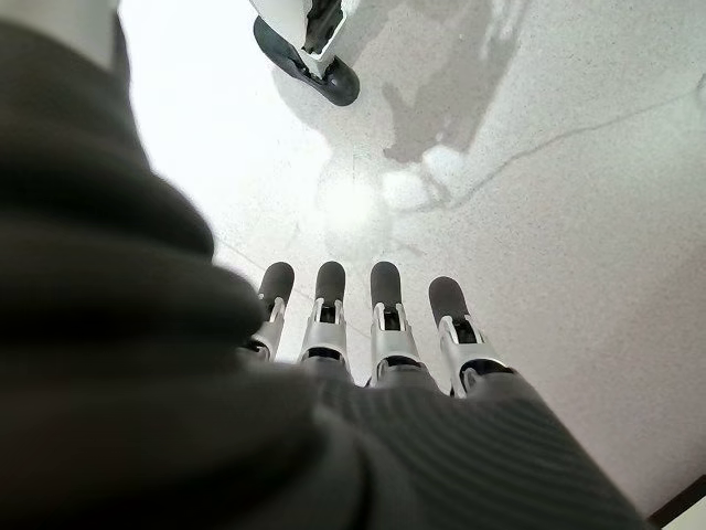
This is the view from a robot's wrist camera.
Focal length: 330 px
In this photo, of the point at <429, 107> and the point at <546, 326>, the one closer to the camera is the point at <429, 107>.
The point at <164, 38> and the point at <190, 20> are 49 millimetres apart.
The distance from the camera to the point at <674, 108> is 452 millimetres.
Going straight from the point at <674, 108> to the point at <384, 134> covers 411 millimetres.
